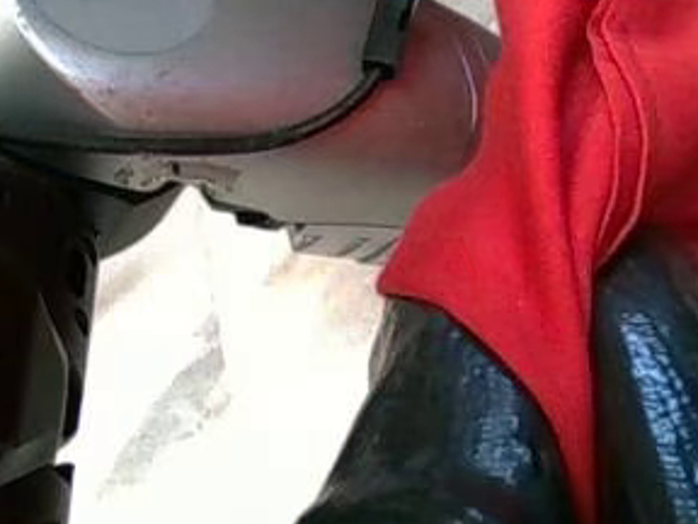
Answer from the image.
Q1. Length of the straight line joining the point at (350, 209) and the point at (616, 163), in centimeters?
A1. 23.4 cm

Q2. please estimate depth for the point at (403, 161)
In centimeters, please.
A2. 30.0 cm

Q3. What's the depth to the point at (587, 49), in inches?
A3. 3.3 in

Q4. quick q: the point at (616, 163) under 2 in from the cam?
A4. no

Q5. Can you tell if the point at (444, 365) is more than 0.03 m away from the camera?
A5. yes

